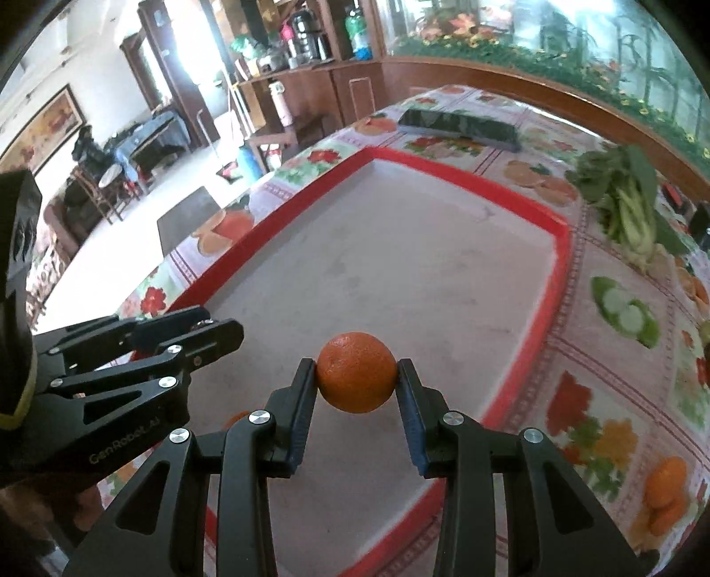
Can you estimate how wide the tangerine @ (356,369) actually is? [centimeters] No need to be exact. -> 3
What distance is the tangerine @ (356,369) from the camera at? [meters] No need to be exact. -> 0.10
